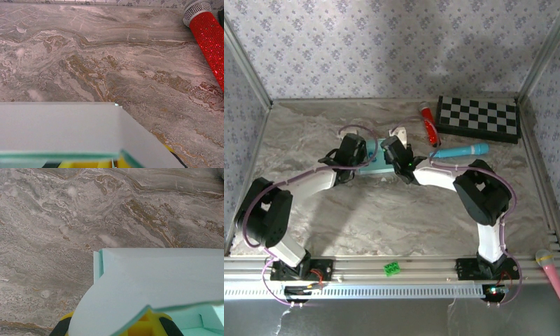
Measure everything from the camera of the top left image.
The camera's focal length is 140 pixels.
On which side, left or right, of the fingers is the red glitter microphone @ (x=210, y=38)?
right
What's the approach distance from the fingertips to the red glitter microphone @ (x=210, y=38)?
0.159 metres
